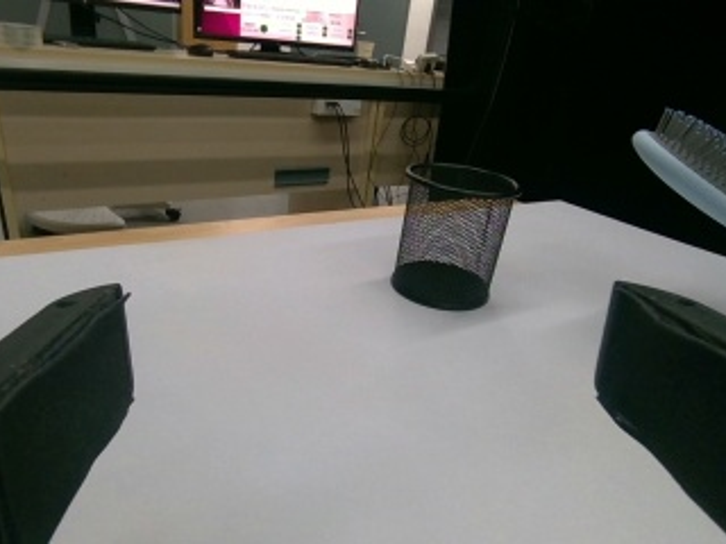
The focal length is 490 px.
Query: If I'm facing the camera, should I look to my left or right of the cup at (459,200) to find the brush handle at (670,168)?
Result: left
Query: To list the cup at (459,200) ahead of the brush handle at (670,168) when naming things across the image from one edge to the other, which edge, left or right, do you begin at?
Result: left
